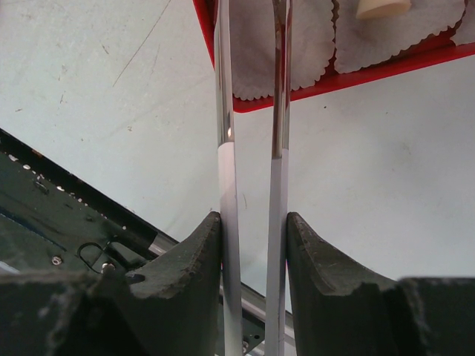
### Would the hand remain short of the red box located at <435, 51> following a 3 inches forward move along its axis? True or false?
true

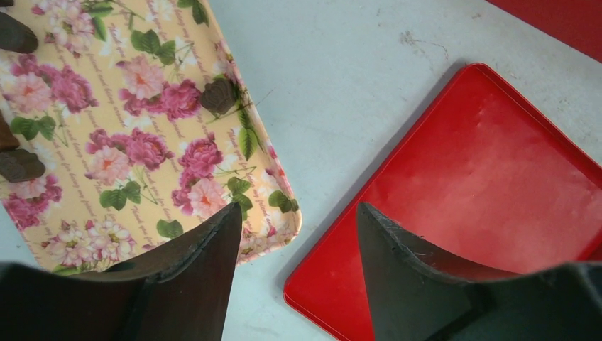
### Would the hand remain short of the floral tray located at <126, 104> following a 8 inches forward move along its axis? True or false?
false

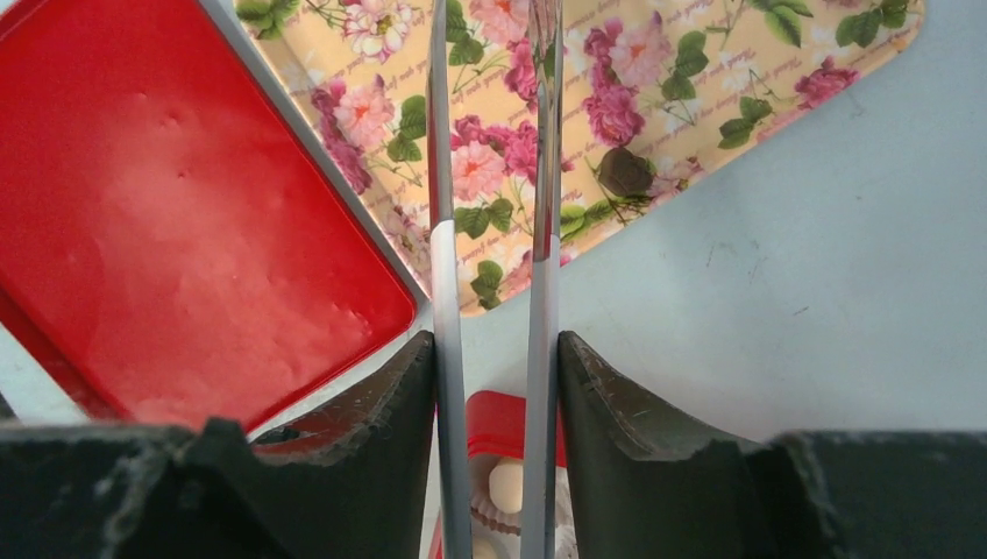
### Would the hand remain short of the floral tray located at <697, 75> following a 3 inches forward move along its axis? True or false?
true

